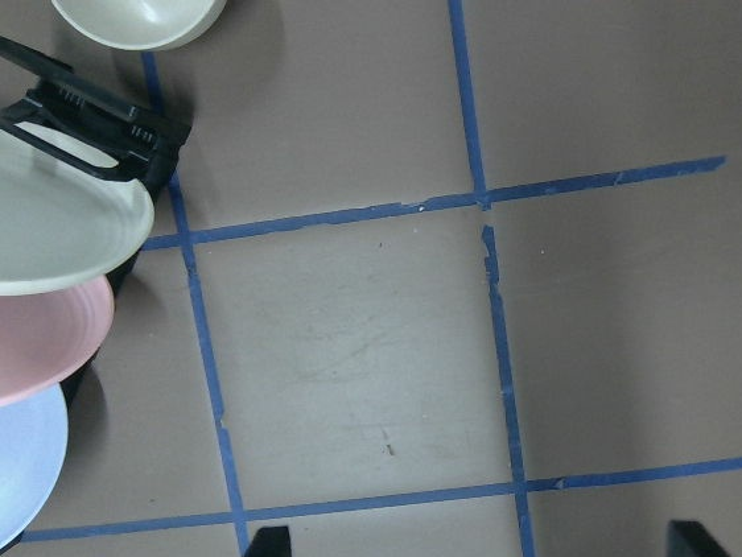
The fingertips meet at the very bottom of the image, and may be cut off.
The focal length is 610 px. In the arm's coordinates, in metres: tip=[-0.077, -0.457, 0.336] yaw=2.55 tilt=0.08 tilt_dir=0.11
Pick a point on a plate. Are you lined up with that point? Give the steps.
Plate: pixel (54, 330)
Going straight down, the gripper lands at: (465, 324)
Error right in the image ~ -0.276 m
Error up in the image ~ 0.012 m
Image right, in the arm's axes = (cos(yaw), sin(yaw)) = (cos(2.55), sin(2.55)) = (-0.830, 0.558)
Image up, in the arm's axes = (-sin(yaw), cos(yaw)) = (-0.558, -0.830)
Move = error right * image right + error up * image up = -0.276 * (-0.830, 0.558) + 0.012 * (-0.558, -0.830) = (0.222, -0.164) m
New position = tip + move = (-0.077, -0.457) + (0.222, -0.164) = (0.145, -0.621) m
Length of the move = sqrt(0.222**2 + (-0.164)**2) = 0.276 m
Lined up (within 0.02 m)? 0.276 >= 0.02, so no
